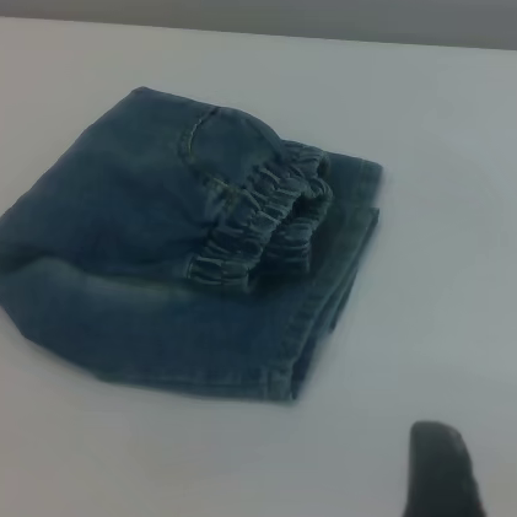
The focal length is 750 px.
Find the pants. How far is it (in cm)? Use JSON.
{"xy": [160, 254], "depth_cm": 52.9}
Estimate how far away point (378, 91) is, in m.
0.706
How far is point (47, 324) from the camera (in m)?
0.517
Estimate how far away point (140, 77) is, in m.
0.739
